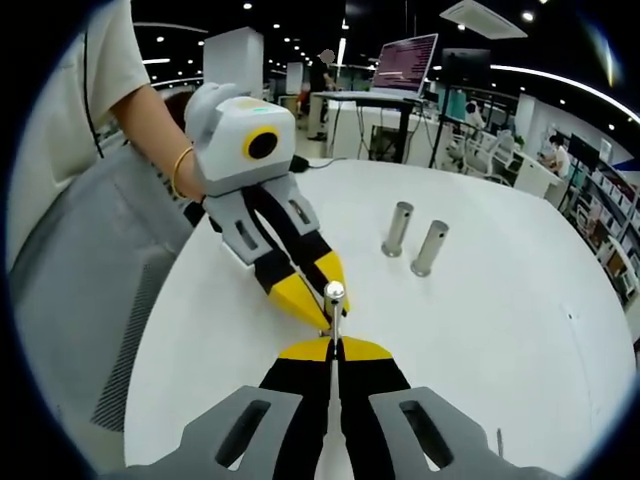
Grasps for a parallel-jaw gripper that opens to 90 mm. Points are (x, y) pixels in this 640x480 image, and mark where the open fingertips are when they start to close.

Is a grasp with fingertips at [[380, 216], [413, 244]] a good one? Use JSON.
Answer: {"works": true}

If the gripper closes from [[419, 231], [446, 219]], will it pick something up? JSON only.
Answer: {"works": false, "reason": "misses"}

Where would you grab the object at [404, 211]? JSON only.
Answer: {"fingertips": [[381, 223], [415, 234]]}

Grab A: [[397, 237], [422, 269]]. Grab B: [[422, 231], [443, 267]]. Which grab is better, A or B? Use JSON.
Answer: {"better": "B", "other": "misses"}

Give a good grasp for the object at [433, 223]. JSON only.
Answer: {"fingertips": [[413, 240], [447, 256]]}

